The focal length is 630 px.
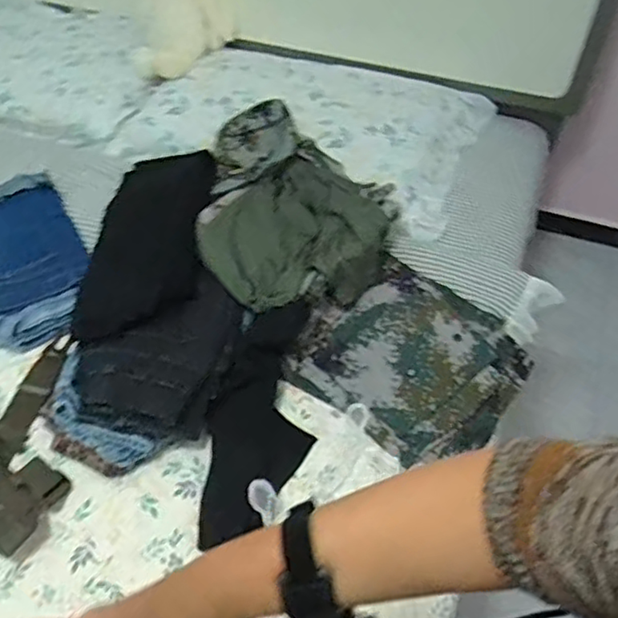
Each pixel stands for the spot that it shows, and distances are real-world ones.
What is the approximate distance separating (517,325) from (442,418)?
0.718 ft

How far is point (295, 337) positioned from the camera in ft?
3.60

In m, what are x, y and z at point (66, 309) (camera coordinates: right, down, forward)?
(-0.432, -0.001, 1.122)

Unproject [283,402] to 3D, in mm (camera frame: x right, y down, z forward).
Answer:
(-42, 154, 1045)

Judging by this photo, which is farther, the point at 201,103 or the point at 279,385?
the point at 201,103

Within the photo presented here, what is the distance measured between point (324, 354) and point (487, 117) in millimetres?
696

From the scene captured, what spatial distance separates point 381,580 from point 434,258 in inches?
33.56

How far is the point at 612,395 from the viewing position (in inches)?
64.42

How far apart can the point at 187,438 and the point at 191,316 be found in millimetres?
196

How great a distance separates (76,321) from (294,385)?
15.09 inches

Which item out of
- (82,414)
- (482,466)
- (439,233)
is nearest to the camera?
(482,466)

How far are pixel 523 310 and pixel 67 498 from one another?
0.80 meters

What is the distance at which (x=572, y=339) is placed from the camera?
1624mm

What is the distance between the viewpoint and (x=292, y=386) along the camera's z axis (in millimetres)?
1067

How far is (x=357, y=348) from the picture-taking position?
108.5 cm

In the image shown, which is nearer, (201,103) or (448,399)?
(448,399)

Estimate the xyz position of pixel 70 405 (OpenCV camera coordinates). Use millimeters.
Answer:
(-361, 145, 959)

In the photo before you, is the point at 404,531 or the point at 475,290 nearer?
the point at 404,531

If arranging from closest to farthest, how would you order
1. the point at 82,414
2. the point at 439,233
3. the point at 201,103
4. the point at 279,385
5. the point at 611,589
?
the point at 611,589 < the point at 82,414 < the point at 279,385 < the point at 439,233 < the point at 201,103

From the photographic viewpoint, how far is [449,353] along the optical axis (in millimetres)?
1042

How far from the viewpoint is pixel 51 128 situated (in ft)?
4.72

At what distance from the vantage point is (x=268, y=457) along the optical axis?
0.98 meters

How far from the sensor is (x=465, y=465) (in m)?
0.40
